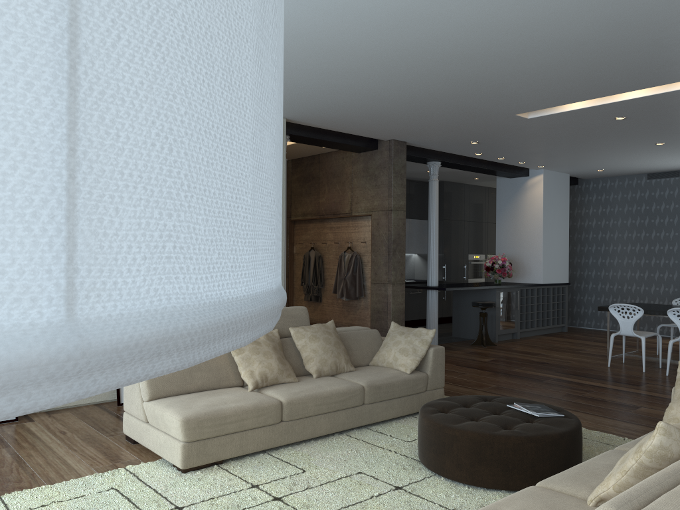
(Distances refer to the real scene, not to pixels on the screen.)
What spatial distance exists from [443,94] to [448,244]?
682 cm

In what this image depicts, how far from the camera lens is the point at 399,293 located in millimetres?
8122

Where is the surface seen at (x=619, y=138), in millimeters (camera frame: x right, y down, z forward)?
(3707, -1547, 7817)

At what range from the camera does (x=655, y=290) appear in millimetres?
10822

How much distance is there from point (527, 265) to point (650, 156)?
276 cm

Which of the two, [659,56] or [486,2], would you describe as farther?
[659,56]

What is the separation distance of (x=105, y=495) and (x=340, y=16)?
10.8ft

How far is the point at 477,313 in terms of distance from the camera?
32.8 feet

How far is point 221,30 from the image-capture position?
0.19 metres

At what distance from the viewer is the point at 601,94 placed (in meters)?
5.75

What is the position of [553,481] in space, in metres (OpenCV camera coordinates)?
(0.97, 1.03, 2.68)

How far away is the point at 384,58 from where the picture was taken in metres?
4.77

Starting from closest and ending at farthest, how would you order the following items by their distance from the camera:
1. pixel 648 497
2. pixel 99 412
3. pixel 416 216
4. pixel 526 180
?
pixel 648 497 < pixel 99 412 < pixel 526 180 < pixel 416 216

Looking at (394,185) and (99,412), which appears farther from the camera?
(394,185)

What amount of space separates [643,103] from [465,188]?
21.9 ft

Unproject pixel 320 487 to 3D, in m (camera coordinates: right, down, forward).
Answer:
(-0.12, 1.38, 3.49)

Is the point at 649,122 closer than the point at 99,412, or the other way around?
the point at 99,412

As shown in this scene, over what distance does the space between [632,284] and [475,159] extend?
13.7 ft

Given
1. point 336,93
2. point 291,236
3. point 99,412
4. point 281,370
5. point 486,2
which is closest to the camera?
point 486,2

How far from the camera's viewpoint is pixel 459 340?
9922 mm

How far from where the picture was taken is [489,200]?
43.7 feet

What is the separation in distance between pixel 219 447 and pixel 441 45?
3293mm

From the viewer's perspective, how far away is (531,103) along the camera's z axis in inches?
240
